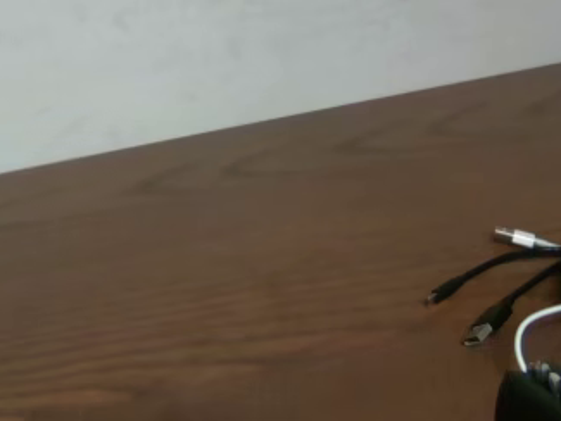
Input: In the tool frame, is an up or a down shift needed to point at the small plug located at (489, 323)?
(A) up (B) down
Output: (B) down
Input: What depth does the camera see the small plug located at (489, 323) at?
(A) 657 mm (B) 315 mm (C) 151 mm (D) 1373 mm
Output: (B) 315 mm
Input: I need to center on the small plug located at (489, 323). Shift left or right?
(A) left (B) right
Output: (B) right
